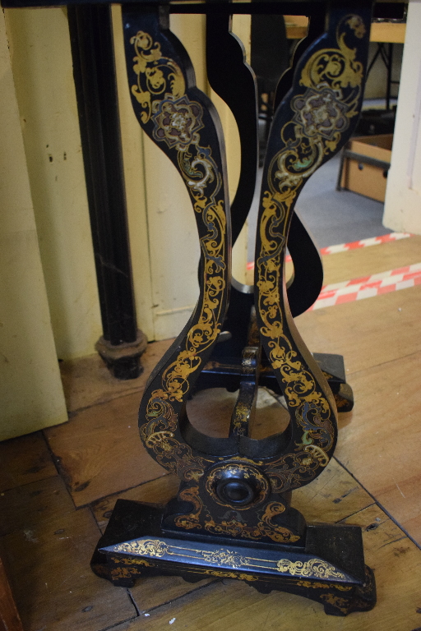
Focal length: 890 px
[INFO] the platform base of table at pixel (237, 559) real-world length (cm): 34.0
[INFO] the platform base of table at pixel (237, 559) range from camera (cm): 109.7
